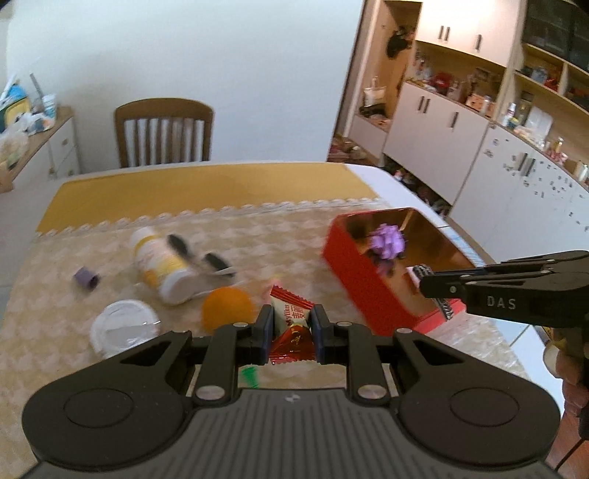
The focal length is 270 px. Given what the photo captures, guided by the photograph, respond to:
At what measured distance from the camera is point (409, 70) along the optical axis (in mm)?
2037

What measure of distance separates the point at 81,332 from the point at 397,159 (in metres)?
2.70

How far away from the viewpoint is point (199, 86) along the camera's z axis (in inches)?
37.96

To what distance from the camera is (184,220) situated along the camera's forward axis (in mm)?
400

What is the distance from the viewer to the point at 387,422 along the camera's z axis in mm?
48

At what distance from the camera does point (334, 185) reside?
1.866 ft

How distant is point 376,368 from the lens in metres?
0.07

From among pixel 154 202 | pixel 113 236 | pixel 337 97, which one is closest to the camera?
pixel 113 236

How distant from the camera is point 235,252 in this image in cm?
36.9

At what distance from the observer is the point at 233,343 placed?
0.09 meters

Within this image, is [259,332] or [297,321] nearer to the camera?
[259,332]

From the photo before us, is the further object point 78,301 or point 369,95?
point 369,95

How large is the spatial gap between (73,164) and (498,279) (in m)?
1.29

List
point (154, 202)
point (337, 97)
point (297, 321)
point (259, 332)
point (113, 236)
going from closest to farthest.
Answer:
1. point (259, 332)
2. point (297, 321)
3. point (113, 236)
4. point (154, 202)
5. point (337, 97)

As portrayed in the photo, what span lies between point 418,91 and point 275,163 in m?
2.17

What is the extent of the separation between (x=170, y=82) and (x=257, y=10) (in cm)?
47.5

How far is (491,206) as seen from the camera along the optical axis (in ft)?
5.29

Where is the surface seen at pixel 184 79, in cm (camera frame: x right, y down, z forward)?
(-43.9, -67.9, 91.8)

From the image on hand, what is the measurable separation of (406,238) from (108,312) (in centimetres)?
45.9

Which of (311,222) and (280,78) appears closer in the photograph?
(311,222)

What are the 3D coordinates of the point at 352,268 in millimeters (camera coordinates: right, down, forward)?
(74, 29, 332)

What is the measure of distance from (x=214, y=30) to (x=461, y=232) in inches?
84.16

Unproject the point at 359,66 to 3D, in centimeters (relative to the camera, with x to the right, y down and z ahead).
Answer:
(74.5, -196.5, 249.6)
